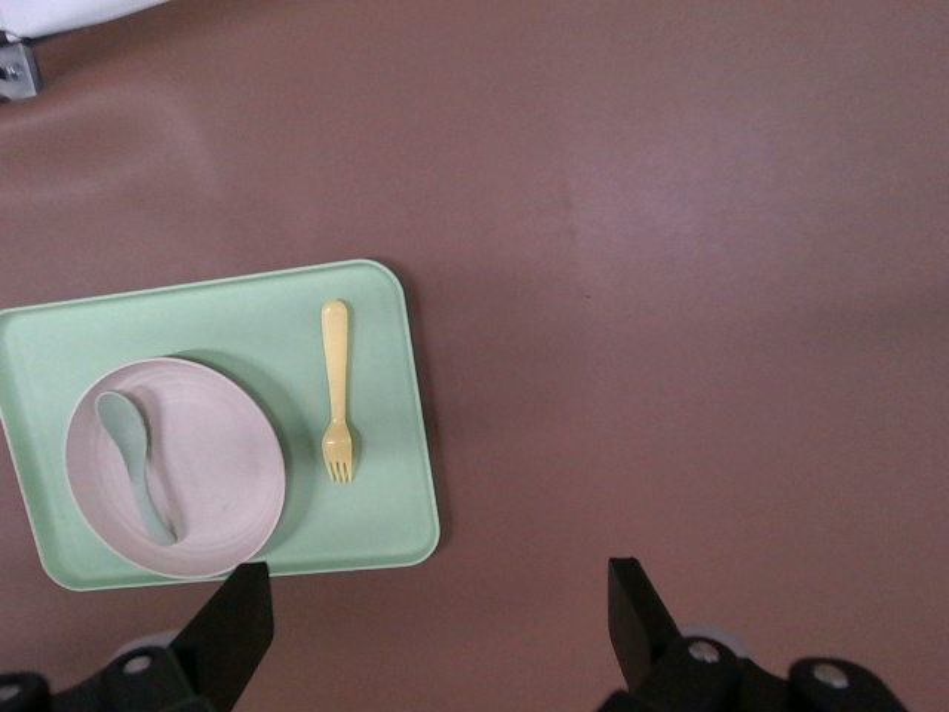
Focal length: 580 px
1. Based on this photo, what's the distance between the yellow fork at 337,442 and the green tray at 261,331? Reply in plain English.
As the crow flies, the yellow fork at 337,442 to the green tray at 261,331 is 0.114m.
